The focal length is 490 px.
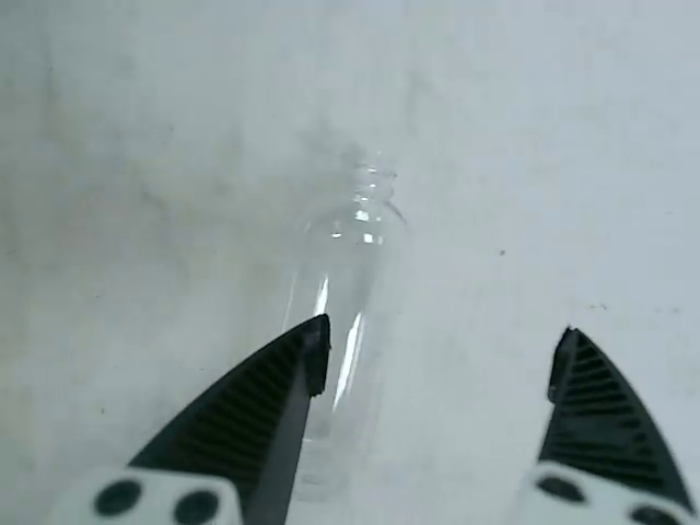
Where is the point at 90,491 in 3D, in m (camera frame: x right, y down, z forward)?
(-0.039, 0.033, 0.071)

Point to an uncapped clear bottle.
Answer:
(347,287)

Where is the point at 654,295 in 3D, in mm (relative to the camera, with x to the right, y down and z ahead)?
(138, 15, 231)

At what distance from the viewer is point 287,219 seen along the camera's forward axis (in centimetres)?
20.4

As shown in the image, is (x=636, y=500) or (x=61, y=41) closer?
(x=636, y=500)

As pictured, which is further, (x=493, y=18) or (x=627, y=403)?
(x=493, y=18)

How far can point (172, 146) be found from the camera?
19.6 cm

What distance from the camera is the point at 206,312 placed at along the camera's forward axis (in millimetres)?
202

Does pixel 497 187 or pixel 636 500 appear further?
pixel 497 187

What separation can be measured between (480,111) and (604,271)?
0.093 m

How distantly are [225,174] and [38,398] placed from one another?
115 mm

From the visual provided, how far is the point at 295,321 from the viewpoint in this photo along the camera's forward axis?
0.207 m

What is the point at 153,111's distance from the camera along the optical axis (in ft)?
0.638

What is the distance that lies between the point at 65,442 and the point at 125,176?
0.355ft

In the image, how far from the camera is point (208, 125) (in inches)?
7.79

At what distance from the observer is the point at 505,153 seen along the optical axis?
21.9 cm

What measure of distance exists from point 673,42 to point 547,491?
0.760 feet

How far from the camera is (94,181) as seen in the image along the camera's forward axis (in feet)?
0.631
